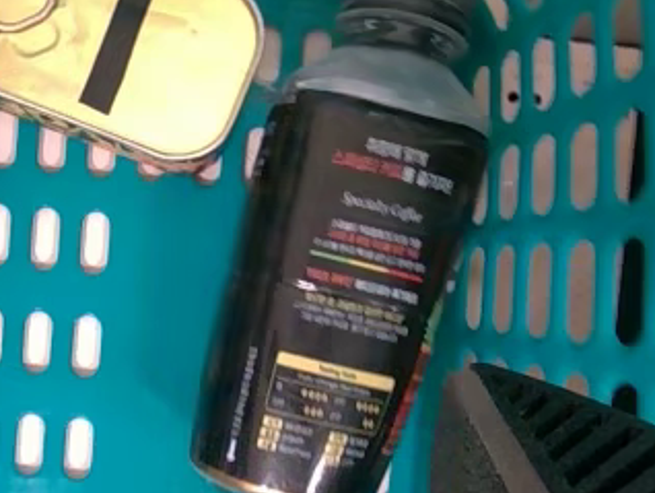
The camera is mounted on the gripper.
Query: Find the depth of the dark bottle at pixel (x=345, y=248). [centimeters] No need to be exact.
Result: 23 centimeters
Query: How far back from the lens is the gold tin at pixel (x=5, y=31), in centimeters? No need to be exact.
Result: 24 centimeters
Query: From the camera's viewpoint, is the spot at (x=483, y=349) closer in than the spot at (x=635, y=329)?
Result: no
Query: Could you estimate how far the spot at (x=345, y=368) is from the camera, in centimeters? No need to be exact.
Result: 23 centimeters
